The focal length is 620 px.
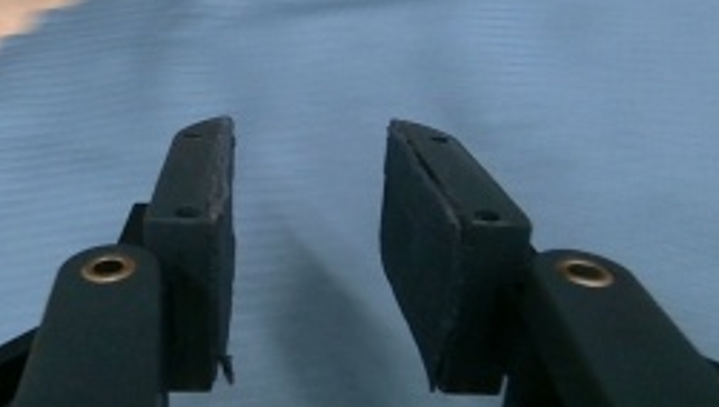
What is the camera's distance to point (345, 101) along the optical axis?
15.1 centimetres

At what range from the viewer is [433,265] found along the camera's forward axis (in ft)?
0.269

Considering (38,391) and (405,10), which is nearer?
(38,391)

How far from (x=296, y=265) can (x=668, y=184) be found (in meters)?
0.083

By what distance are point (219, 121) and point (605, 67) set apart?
0.105m

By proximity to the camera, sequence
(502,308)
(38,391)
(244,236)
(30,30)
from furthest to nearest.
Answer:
1. (30,30)
2. (244,236)
3. (502,308)
4. (38,391)

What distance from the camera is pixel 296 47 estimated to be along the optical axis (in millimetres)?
158

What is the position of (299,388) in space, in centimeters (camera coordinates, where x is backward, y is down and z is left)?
(-12.0, 3.5, 1.2)

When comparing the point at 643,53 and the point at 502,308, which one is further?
the point at 643,53

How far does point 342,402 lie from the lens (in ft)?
0.393

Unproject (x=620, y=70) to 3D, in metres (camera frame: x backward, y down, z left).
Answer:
(-0.161, -0.033, -0.062)

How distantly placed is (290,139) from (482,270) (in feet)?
0.257

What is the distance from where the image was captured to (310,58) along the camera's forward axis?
0.157 m

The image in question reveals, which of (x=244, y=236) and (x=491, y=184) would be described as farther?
(x=244, y=236)

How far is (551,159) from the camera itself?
14.8 centimetres

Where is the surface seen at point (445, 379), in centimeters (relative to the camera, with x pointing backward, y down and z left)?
(-8.1, 2.1, -1.0)

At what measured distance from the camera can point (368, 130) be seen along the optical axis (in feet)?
0.484

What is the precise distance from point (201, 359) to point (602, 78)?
0.407ft

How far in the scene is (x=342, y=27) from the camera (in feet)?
0.533

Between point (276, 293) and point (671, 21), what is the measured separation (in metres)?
0.123

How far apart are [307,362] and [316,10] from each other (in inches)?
3.66

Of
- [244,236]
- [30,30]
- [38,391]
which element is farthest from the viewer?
[30,30]

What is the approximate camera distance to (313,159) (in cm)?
14.2
